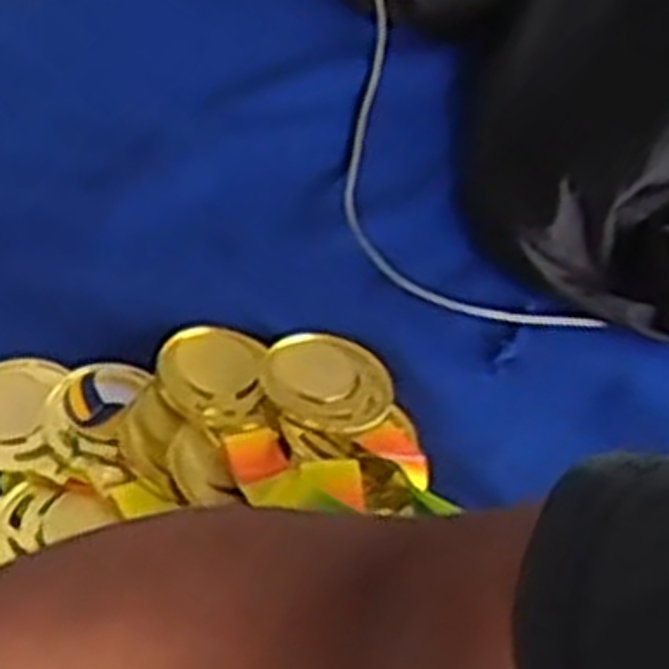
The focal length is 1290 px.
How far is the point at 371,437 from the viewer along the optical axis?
58.9 centimetres

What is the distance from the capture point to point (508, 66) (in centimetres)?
72.7

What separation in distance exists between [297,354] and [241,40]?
0.671ft

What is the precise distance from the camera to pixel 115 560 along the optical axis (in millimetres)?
348

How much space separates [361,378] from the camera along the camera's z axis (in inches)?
24.43

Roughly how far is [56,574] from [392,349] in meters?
0.323

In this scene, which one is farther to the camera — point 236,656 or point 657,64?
point 657,64

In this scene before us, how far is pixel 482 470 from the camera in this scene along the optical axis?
593mm

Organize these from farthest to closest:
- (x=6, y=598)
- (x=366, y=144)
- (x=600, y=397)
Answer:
(x=366, y=144)
(x=600, y=397)
(x=6, y=598)

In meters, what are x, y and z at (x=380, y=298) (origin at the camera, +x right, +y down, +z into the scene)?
(0.023, -0.018, 0.646)

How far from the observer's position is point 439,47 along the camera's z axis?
73.1 centimetres

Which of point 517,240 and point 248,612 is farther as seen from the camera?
point 517,240

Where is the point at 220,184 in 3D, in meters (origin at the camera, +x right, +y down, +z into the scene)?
(-0.059, -0.078, 0.669)

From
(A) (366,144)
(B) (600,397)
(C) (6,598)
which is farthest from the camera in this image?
(A) (366,144)

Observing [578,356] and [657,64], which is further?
[657,64]

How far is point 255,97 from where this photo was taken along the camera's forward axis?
0.705m

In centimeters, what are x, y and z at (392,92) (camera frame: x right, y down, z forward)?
(3.3, -13.8, 72.7)

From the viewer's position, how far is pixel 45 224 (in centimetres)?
65.5

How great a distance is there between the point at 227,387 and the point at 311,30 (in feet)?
0.815

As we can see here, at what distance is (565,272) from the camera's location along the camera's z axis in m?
0.656

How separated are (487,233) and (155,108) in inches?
7.61

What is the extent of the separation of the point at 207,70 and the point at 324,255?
0.137 meters

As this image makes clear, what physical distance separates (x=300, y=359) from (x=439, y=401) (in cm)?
6.9
